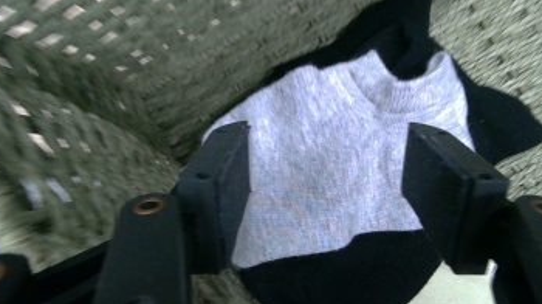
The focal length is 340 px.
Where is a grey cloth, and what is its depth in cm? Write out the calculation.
Position in the image: (329, 117)
Endpoints: (324, 68), (361, 233)
Size in pixels = √((361 - 324)² + (233 - 68)²) = 169 px
True size ≈ 7.4 cm
Depth = focal length × true size / size in pixels = 340 × 7.4 / 169 = 14.9 cm
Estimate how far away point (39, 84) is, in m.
0.105
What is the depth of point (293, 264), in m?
0.147
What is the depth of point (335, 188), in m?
0.141
